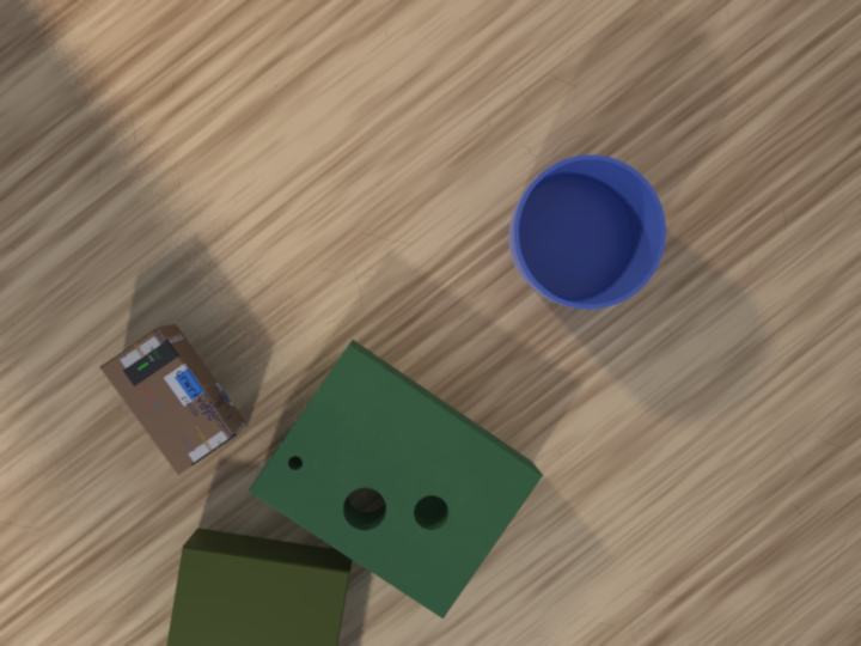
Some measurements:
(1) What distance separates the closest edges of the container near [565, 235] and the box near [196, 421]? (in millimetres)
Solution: 157
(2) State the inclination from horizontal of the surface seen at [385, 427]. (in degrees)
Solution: 0
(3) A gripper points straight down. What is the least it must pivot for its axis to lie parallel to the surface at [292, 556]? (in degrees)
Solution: 1
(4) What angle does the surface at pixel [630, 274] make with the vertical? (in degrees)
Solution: 5
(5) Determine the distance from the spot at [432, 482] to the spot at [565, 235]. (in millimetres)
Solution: 142
